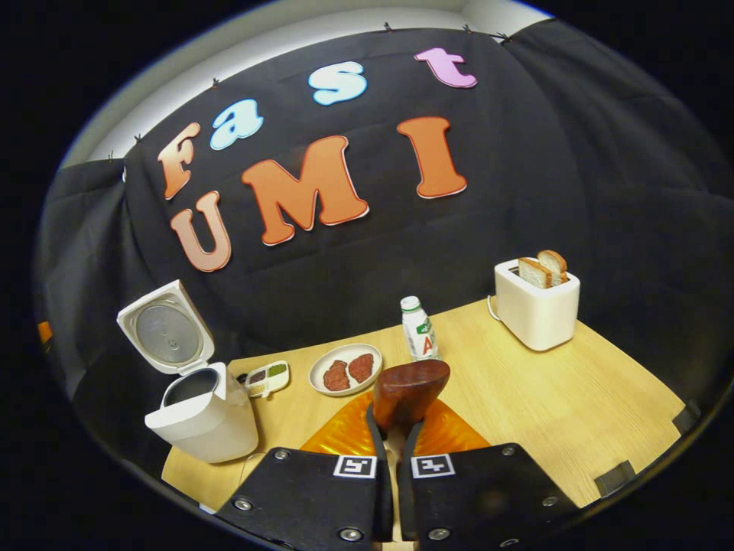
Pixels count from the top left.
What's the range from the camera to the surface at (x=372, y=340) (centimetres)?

I'd say 71.9cm.

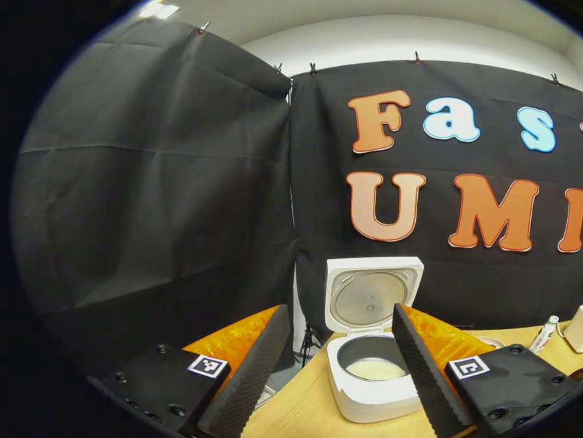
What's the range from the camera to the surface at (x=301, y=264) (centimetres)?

I'd say 105.1cm.

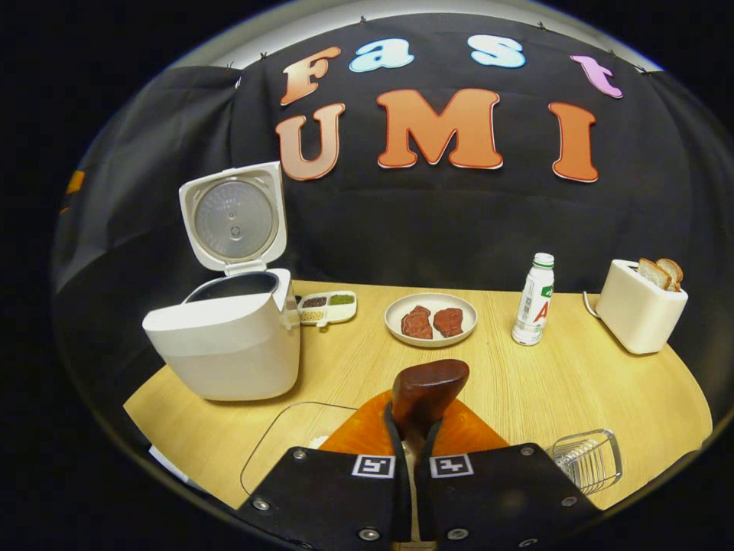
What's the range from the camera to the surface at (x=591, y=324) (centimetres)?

I'd say 38.3cm.

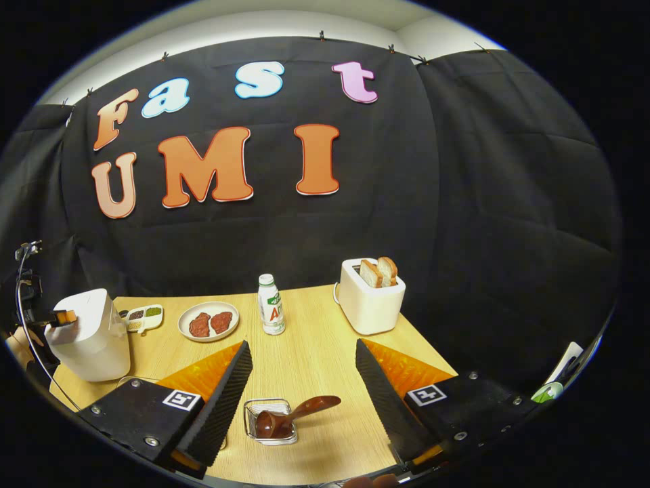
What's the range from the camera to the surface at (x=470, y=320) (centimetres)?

I'd say 66.6cm.

